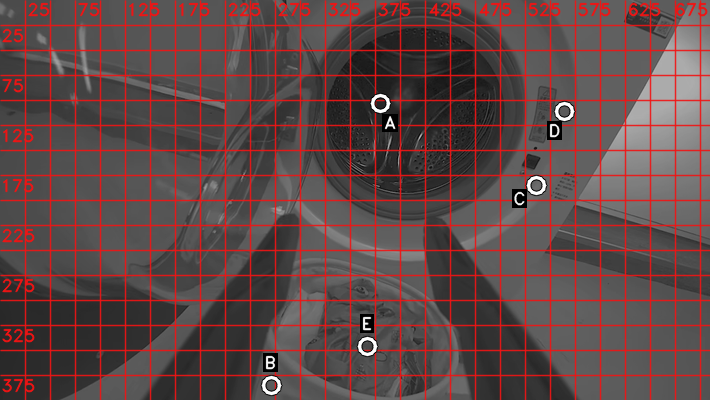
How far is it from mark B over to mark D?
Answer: 53.8cm
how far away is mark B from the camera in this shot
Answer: 39.6cm
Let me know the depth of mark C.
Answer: 48.6cm
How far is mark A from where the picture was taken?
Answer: 76.2cm
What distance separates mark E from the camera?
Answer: 44.3cm
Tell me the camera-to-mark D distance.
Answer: 43.2cm
